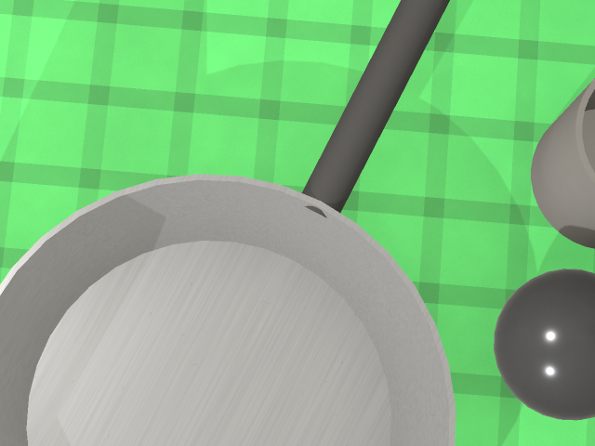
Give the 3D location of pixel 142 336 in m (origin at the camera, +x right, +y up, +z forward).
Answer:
(-0.080, -0.059, 0.661)

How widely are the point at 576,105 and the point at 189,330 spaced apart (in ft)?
0.74

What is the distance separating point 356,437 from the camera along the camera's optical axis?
2.150 feet

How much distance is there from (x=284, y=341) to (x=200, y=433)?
0.209 ft

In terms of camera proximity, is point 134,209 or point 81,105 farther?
point 81,105

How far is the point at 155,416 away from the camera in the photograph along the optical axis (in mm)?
654

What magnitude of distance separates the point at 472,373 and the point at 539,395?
6.1 centimetres

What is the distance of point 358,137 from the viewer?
0.63 m

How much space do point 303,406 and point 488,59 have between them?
0.21 meters

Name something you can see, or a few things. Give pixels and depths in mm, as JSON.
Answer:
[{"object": "ball", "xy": [550, 344], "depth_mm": 600}]

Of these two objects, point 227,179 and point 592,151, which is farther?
point 592,151

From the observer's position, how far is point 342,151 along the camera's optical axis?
633mm

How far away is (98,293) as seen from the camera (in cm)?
66.4

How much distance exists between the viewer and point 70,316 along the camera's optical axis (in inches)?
26.03

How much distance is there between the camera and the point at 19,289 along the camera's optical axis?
2.066 ft

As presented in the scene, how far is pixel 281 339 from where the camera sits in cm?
66.2

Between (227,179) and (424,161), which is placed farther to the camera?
(424,161)

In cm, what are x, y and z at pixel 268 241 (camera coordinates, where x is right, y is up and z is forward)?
(-1.5, -0.9, 66.5)
